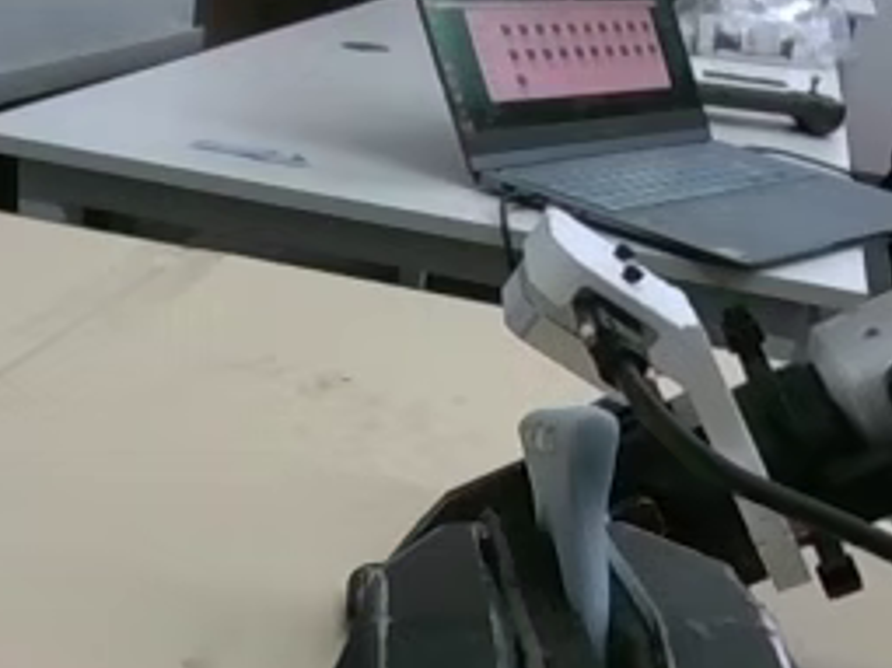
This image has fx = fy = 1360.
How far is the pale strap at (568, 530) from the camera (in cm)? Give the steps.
Actual size ~ 1.1 cm
Edge pixels: (568, 407), (568, 603)
Size in the image = 603 - 407 = 196 px
Depth = focal length * actual size / size in the image = 1360 * 1.1 / 196 = 7.6 cm
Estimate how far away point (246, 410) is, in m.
0.551
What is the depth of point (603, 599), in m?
0.078
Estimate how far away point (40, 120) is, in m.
1.093
